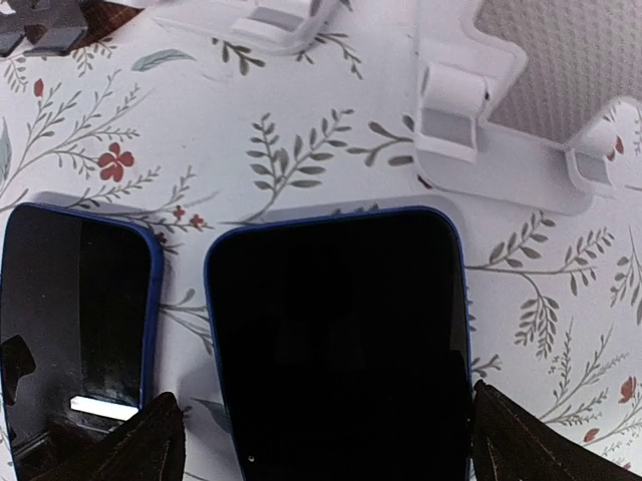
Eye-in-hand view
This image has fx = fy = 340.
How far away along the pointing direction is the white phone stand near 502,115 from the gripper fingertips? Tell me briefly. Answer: Approx. 22 millimeters.
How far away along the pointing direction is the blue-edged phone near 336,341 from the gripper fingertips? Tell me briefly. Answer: Approx. 8 millimeters.
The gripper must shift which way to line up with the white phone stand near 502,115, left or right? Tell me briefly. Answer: right
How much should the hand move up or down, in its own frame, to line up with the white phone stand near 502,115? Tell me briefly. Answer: Go 83 millimeters up.
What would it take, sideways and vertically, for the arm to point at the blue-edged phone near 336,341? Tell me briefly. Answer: Roughly 3 millimeters to the right and 23 millimeters up.
